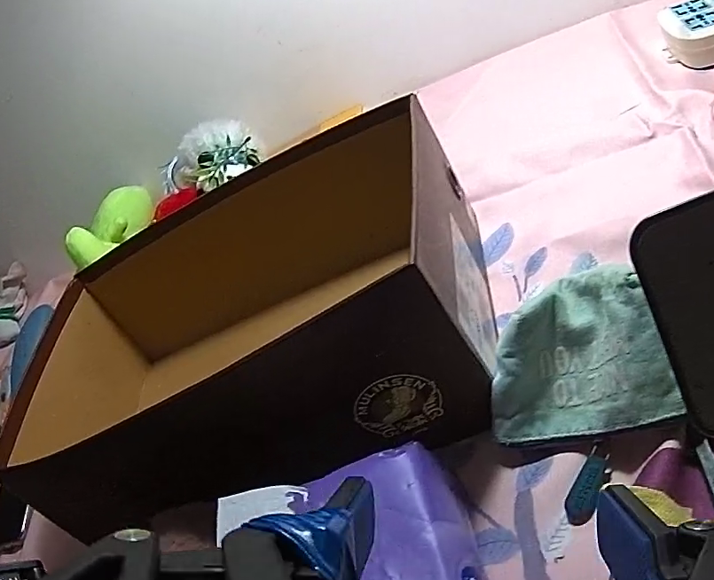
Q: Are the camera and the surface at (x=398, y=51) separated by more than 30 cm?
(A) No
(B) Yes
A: B
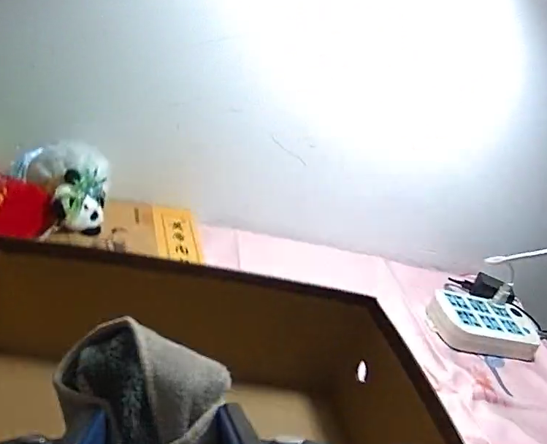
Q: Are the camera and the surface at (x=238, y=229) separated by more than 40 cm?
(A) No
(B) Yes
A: B
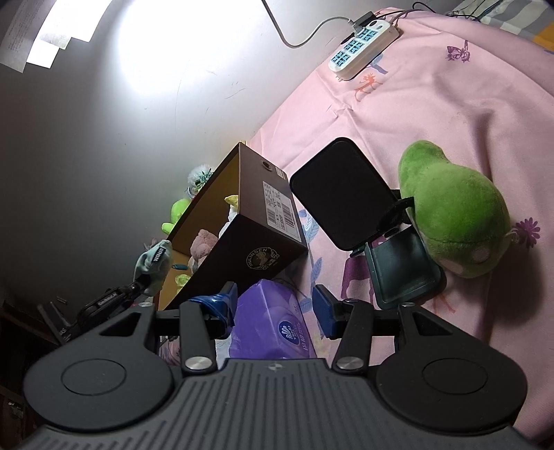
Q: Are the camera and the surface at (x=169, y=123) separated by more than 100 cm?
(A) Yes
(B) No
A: B
